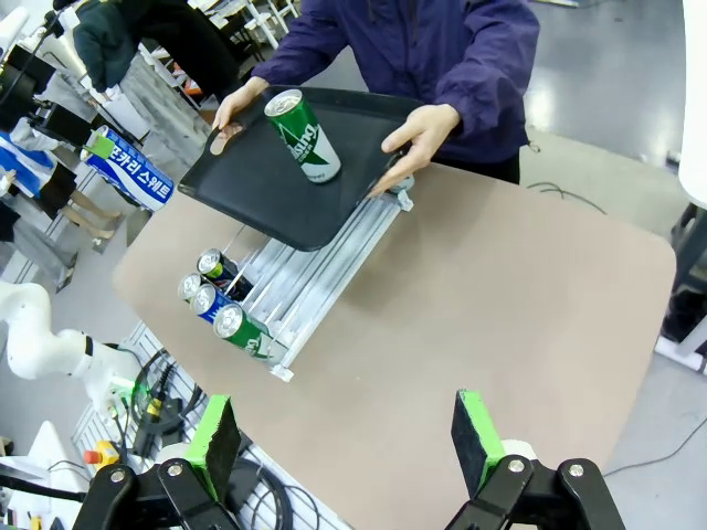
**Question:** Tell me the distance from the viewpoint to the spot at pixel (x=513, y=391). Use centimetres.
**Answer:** 49.7 cm

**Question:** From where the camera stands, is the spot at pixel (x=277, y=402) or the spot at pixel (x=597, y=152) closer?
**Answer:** The spot at pixel (x=277, y=402)

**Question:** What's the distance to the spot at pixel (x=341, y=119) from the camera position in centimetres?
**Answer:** 62.5 cm

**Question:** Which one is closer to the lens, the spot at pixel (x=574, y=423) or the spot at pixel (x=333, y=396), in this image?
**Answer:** The spot at pixel (x=574, y=423)

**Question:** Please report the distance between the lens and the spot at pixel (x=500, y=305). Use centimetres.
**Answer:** 56.3 cm

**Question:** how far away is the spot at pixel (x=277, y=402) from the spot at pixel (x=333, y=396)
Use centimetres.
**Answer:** 9.8 cm

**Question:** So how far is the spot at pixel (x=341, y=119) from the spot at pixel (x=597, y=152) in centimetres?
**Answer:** 159.5 cm

